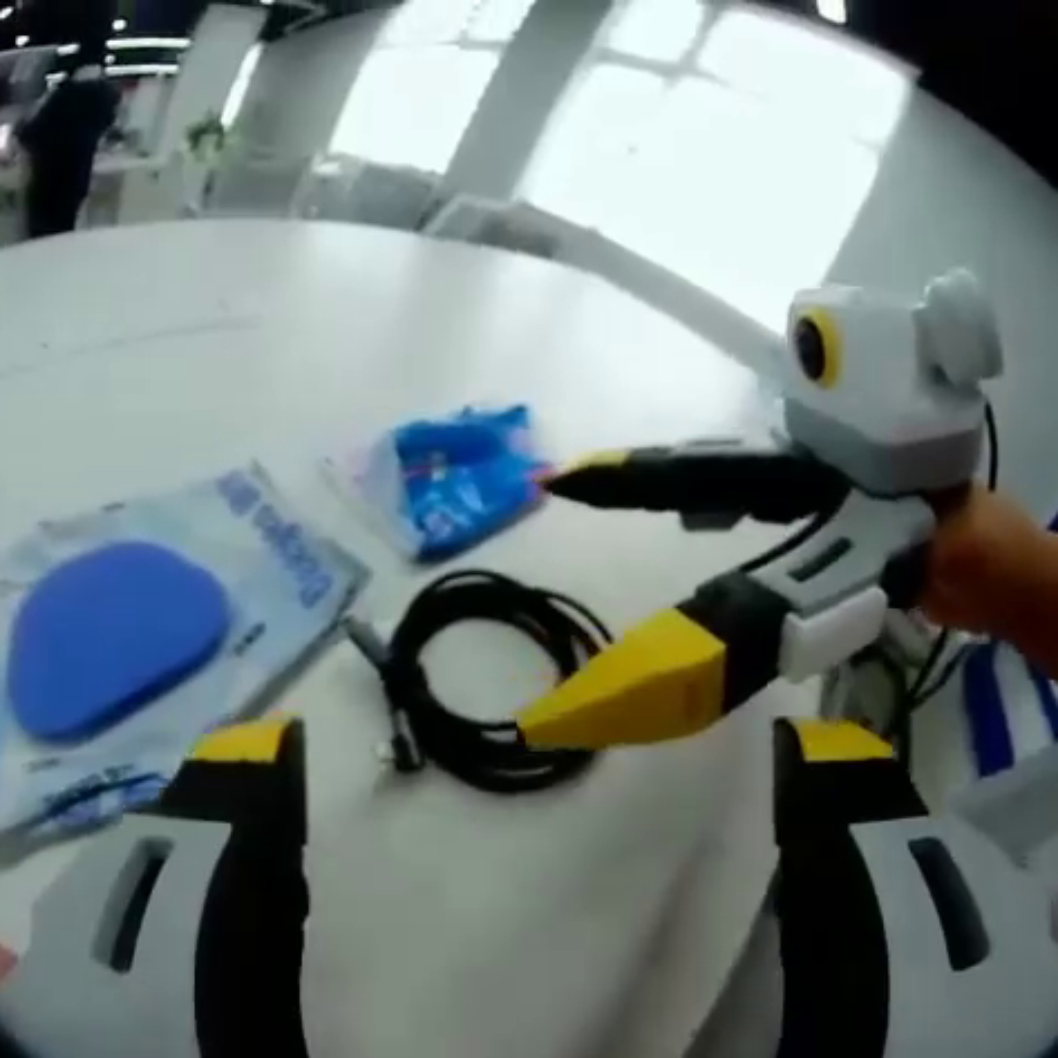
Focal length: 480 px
40 millimetres: is the crumpled blue bag wider than that? Return a boolean. True
What distance separates the crumpled blue bag from the camera? Give it in millimeters. No need to be exact. Spell it out. Two hundred seventy-seven millimetres
